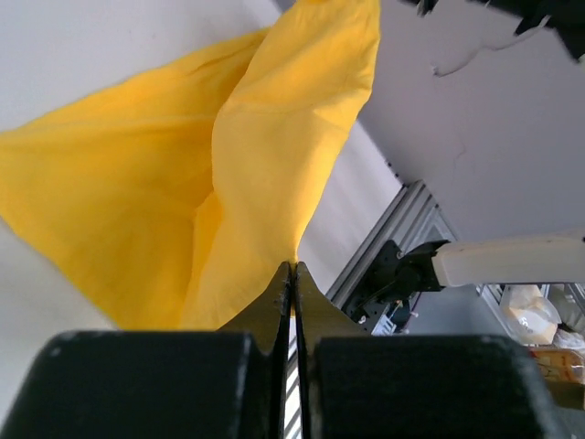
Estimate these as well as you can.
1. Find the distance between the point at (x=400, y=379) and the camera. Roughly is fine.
It's about 3cm away.
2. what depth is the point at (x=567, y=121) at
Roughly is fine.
Close to 61cm.
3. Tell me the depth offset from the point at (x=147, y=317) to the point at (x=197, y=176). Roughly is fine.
The point at (x=197, y=176) is 7cm farther back.
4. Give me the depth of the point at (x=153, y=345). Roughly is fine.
Somewhere near 3cm.
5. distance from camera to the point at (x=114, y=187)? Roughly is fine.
That's 43cm.
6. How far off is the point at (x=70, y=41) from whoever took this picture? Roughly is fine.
Roughly 45cm.
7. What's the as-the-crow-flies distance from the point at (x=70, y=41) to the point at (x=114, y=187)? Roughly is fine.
Estimated: 21cm.
